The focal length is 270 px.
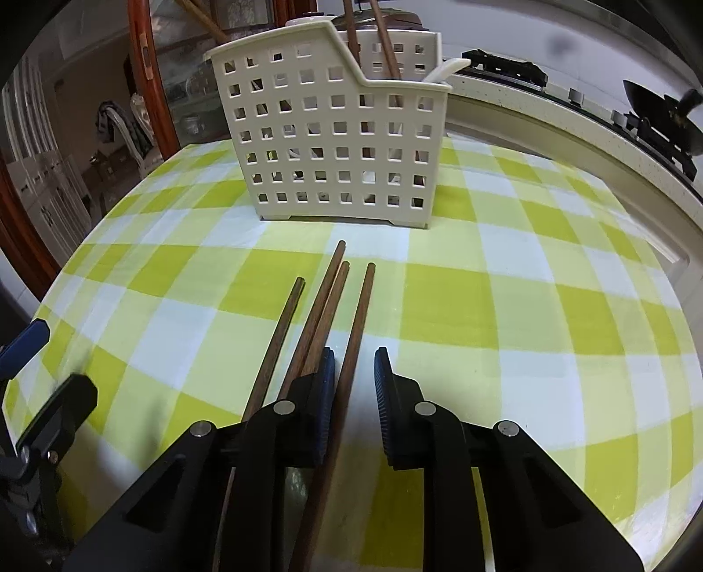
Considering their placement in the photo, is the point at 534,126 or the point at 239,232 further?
the point at 534,126

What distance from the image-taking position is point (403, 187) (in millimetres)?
172

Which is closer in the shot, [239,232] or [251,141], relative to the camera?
[251,141]

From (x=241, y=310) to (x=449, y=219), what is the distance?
6.70 inches

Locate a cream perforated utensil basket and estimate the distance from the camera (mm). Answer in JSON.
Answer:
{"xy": [334, 145], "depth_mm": 155}

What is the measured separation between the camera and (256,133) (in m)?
0.15

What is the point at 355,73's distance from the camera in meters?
0.11

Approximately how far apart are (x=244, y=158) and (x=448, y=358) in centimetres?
18.7

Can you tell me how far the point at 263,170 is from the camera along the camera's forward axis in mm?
177

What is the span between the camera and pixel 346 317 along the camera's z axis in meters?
0.15

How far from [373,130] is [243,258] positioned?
12.7cm

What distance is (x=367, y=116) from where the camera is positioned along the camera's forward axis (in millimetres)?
136

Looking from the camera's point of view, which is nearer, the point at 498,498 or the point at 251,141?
the point at 498,498

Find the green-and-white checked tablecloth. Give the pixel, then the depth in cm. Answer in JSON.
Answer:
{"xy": [483, 308], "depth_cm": 14.9}

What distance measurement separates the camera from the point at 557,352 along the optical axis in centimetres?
12.5

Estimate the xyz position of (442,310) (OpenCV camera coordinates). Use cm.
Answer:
(5.1, 1.1, 15.1)

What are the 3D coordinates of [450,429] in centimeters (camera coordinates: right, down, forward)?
(2.8, 4.0, 6.7)

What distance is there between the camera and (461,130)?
0.43m

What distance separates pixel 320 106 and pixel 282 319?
129 millimetres
